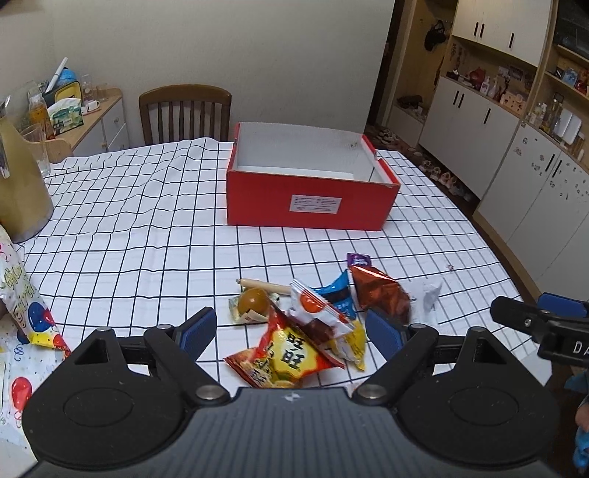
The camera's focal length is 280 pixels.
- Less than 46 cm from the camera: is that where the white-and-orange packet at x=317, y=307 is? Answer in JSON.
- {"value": true}
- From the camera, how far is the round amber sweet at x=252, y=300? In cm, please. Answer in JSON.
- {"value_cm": 33.1}
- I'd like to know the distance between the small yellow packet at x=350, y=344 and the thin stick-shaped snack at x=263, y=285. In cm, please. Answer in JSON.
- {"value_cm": 13.4}
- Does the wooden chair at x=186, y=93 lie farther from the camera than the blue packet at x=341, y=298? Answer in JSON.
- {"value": true}
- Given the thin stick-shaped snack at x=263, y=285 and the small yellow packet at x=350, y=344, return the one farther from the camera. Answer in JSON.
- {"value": "thin stick-shaped snack"}
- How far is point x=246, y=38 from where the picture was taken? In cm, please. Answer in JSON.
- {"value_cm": 96.2}
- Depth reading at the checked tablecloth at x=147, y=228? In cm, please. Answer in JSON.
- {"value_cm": 42.4}
